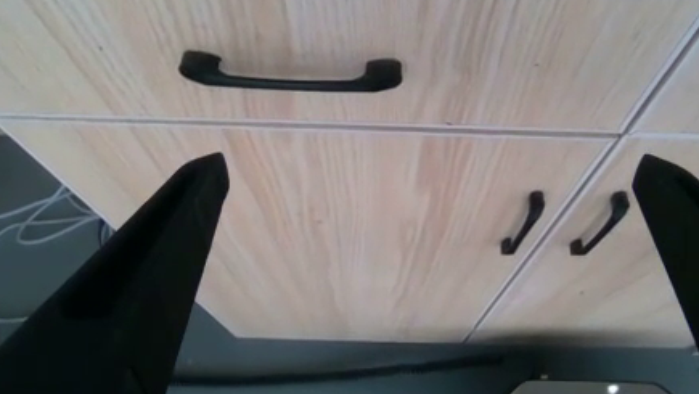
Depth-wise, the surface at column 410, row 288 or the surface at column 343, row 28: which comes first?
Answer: The surface at column 343, row 28
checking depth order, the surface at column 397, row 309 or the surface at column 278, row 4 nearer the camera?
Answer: The surface at column 278, row 4
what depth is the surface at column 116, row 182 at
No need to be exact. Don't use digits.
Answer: Forty-seven centimetres
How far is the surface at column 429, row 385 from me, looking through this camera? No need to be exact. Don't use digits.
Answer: Ninety-nine centimetres
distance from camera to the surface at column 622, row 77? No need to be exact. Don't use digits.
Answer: Thirty-one centimetres
